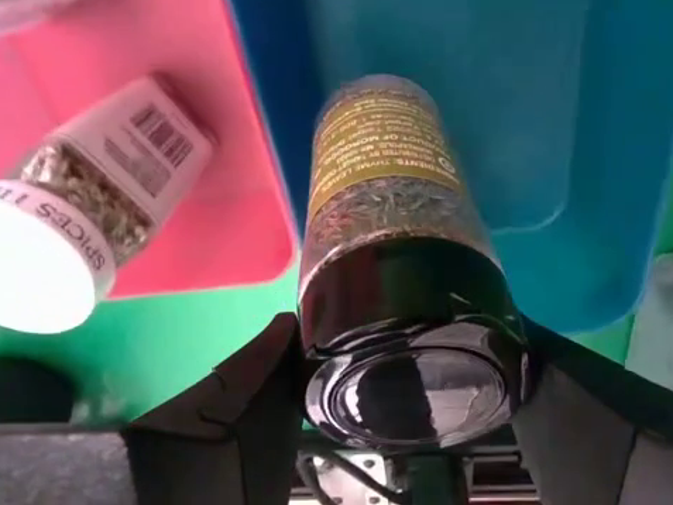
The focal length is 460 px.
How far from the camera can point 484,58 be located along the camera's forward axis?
0.187 metres

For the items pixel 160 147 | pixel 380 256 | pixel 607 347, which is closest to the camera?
pixel 380 256

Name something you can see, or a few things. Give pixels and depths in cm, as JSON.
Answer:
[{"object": "black-capped spice jar", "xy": [390, 198], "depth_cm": 9.0}]

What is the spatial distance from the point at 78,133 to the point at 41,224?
3.8cm

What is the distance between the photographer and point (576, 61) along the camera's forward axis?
18.4 cm

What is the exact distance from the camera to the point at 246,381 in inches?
2.78

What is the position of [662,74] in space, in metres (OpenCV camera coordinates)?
(0.101, -0.056, 0.136)

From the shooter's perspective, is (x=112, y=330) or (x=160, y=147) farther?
(x=112, y=330)

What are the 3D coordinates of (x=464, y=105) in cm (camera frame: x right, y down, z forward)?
(5.7, -6.5, 20.0)

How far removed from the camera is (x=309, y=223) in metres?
0.105

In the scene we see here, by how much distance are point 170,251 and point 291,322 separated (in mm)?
113

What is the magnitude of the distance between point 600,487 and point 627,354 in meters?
0.241

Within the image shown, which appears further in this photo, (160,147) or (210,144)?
(210,144)

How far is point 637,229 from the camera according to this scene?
0.163 m

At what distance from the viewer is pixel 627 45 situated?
0.499ft

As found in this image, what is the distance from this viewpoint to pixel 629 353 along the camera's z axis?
0.258 m

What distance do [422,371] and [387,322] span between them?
0.012 m

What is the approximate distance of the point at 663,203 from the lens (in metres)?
0.148
